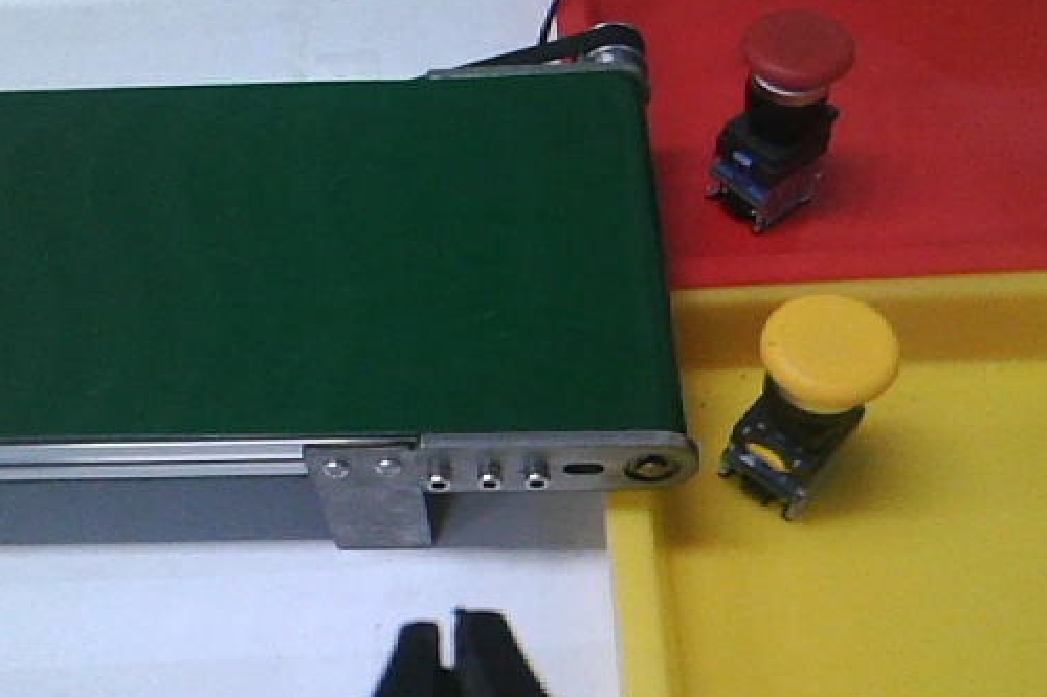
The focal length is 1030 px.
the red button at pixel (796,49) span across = 3.7 cm
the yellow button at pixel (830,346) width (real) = 3.7 cm
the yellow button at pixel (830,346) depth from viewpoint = 29.5 cm
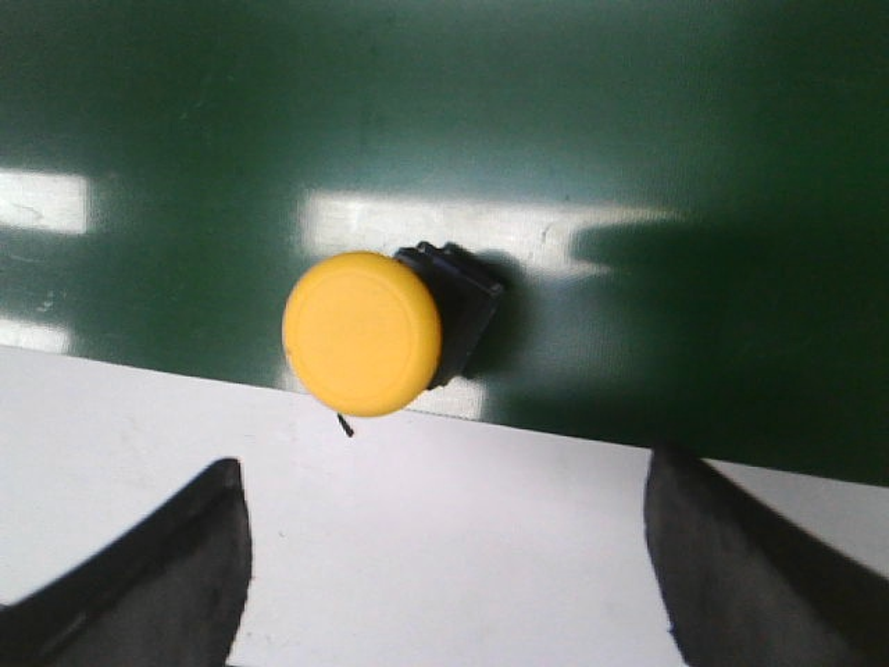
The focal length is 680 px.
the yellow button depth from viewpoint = 14.7 cm
